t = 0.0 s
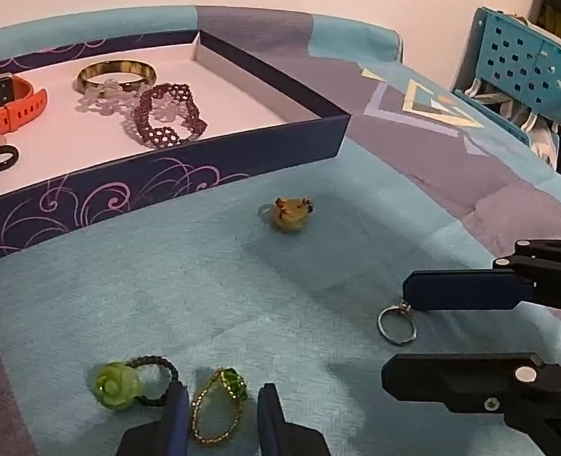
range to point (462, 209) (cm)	25.8
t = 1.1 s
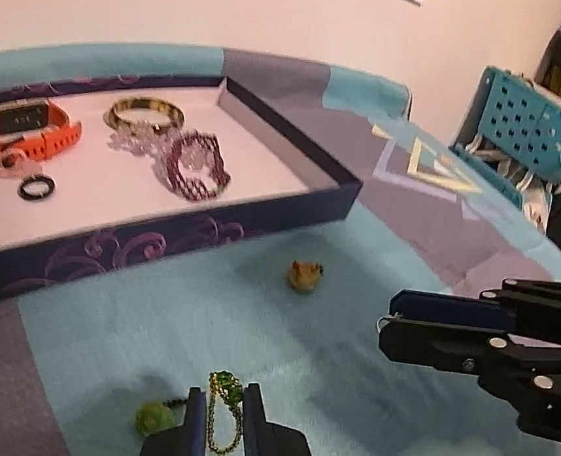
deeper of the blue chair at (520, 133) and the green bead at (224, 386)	blue chair
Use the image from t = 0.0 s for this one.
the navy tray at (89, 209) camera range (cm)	16.2
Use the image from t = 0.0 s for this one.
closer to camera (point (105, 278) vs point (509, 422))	point (509, 422)
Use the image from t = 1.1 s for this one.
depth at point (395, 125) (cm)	54.3
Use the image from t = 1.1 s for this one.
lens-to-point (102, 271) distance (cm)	17.8
